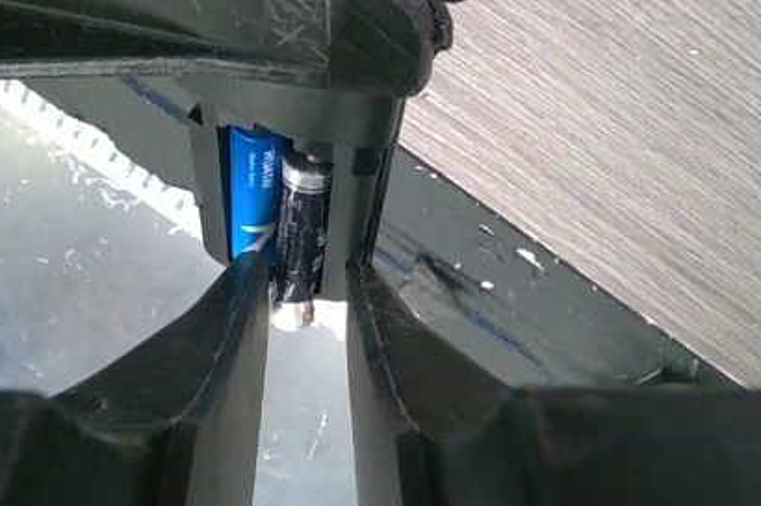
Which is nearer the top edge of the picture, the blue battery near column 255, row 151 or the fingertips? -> the blue battery near column 255, row 151
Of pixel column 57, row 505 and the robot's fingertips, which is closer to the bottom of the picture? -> pixel column 57, row 505
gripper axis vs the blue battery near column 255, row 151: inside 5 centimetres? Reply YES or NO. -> YES
